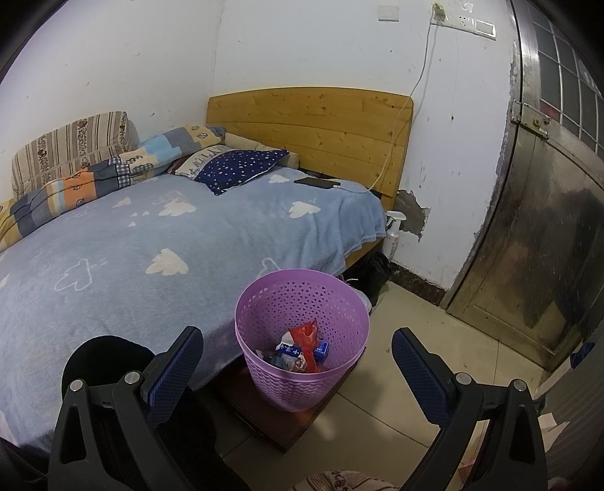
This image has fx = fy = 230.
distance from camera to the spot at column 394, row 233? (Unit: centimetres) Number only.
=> 83.8
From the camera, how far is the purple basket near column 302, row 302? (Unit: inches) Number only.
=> 18.4
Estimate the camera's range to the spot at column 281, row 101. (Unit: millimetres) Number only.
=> 921
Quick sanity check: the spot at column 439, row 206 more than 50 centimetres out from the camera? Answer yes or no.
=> Yes.
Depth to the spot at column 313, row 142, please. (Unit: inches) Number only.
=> 35.6
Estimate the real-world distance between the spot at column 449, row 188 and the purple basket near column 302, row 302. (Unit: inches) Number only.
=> 26.8
